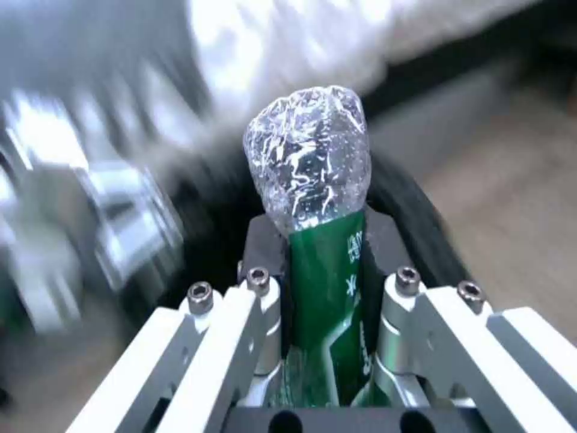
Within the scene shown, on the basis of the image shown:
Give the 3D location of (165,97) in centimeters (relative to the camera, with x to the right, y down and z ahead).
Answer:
(-19.7, -14.3, 46.2)

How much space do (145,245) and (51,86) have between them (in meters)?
0.36

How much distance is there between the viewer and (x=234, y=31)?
467 millimetres

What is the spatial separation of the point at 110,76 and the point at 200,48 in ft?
0.45

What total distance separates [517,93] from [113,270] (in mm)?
1170

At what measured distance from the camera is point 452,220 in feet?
2.56

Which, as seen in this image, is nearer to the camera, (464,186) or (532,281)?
(532,281)

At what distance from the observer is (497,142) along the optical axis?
95.8cm

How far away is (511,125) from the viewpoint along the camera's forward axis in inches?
38.75

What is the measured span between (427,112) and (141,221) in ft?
2.42

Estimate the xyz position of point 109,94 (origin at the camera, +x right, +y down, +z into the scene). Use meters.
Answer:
(-0.270, -0.138, 0.432)

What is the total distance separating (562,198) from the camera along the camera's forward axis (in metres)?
0.75

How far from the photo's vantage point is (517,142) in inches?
37.27

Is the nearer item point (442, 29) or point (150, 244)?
point (150, 244)

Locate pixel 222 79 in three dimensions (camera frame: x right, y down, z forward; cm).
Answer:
(-11.0, -17.1, 48.0)

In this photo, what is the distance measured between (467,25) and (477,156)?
0.39m

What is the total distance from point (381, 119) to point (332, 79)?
0.651 ft

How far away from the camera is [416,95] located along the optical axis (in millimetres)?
694

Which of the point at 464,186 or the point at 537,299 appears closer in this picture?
the point at 537,299

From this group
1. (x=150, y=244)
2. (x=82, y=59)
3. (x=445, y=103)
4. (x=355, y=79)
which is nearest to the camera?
(x=150, y=244)

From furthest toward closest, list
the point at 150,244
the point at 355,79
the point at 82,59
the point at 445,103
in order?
1. the point at 445,103
2. the point at 355,79
3. the point at 82,59
4. the point at 150,244

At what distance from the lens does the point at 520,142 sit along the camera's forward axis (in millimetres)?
937

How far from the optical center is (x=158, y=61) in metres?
0.45
